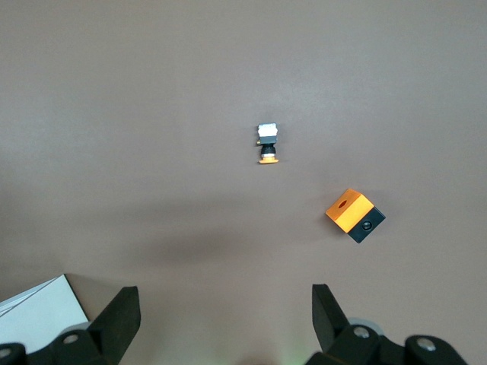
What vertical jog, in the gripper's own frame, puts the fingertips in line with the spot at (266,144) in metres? 0.089 meters up.
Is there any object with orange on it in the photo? Yes, there is an object with orange on it.
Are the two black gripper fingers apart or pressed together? Spread apart
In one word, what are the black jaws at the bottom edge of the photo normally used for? Gripping
